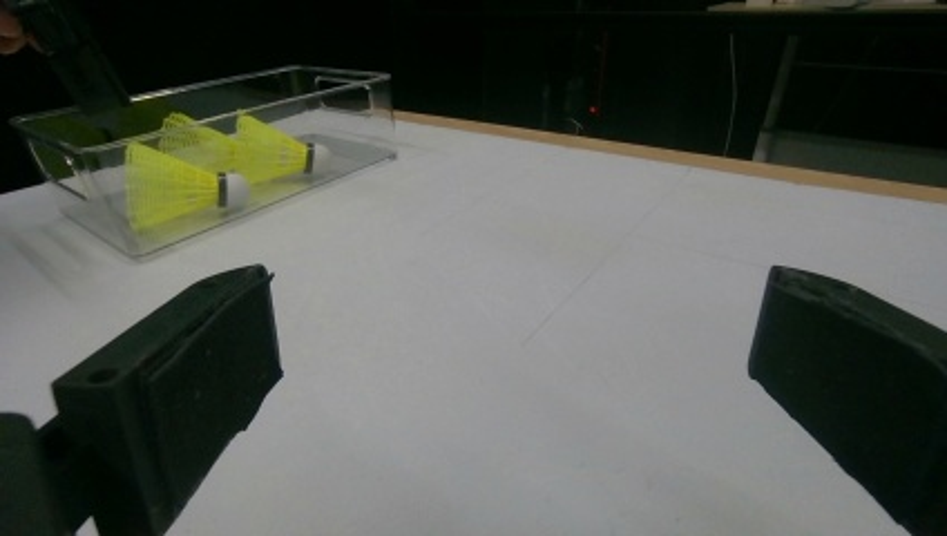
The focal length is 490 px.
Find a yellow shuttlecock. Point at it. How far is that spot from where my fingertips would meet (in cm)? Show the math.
Where the fingertips would meet: pixel (511, 296), depth ≈ 11.2 cm
Yellow shuttlecock: pixel (173, 188), depth ≈ 32.0 cm
Forward = object depth − fingertip depth = 32.0 − 11.2 = 20.8 cm
Right of the fingertips ≈ -20.7 cm
Down from the fingertips ≈ -5.9 cm
Total distance = √(forward² + right² + down²) = √(20.8² + (-20.7)² + (-5.9)²) = 29.9 cm
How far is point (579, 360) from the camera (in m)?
0.220
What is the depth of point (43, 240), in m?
0.347
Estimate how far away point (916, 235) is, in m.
0.302
